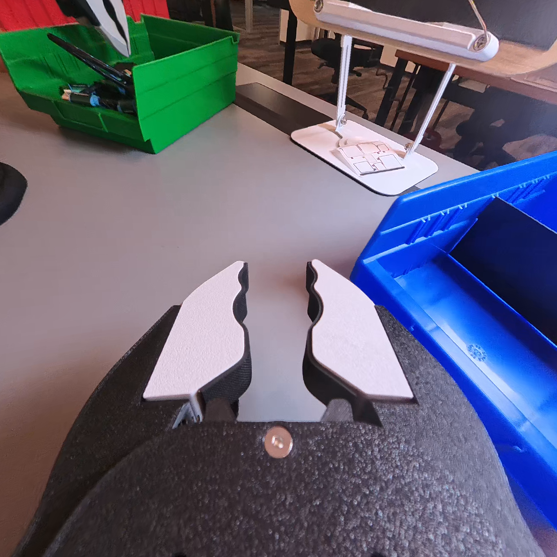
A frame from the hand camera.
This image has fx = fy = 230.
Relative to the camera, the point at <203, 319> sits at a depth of 0.086 m.
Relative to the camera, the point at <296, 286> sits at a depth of 0.234 m.
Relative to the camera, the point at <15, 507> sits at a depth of 0.130 m.
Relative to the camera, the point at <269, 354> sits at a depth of 0.192 m.
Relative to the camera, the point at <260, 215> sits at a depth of 0.293 m.
